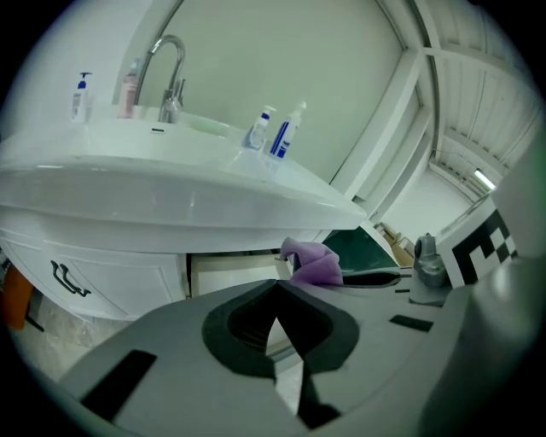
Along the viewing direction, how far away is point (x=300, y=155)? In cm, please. Around 89.3cm
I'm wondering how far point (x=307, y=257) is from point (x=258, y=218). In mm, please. Around 70mm
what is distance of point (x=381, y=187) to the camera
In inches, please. Around 62.3in
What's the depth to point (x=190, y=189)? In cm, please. Around 8.3cm
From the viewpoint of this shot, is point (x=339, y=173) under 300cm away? Yes
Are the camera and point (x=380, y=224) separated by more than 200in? No
